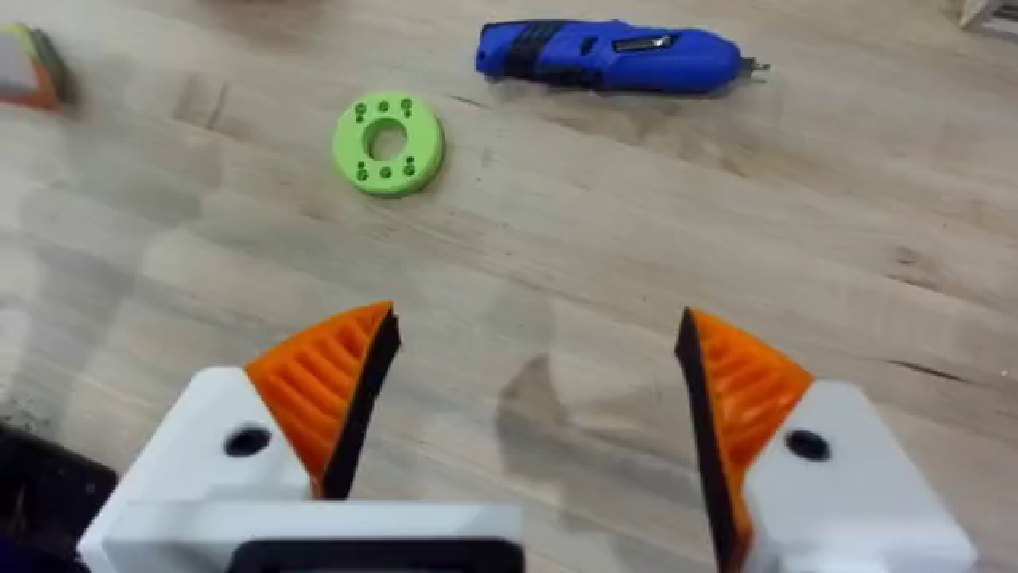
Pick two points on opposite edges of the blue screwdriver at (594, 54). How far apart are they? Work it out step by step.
Actual size ~ 22.5 cm
Endpoints: (478, 49), (759, 62)
Size in the image = sqrt((759 - 478)**2 + (62 - 49)**2) = 281 px
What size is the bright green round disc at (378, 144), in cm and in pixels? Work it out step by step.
Actual size ~ 9.1 cm
Endpoints: (333, 144), (442, 144)
Size in the image = 442 - 333 = 109 px
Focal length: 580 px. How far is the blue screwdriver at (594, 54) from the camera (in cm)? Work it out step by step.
Distance from the camera = focal length * actual size / size in the image = 580 * 22.5 / 281 = 46.4 cm
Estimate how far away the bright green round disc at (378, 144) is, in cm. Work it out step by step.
Distance from the camera = focal length * actual size / size in the image = 580 * 9.1 / 109 = 48.4 cm
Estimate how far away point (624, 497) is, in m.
0.43
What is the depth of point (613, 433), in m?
0.43
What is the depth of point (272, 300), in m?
0.48
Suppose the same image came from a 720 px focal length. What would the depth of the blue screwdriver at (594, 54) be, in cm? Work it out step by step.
Distance from the camera = focal length * actual size / size in the image = 720 * 22.5 / 281 = 57.7 cm
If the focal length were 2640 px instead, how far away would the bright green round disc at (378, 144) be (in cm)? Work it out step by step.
Distance from the camera = focal length * actual size / size in the image = 2640 * 9.1 / 109 = 220.4 cm
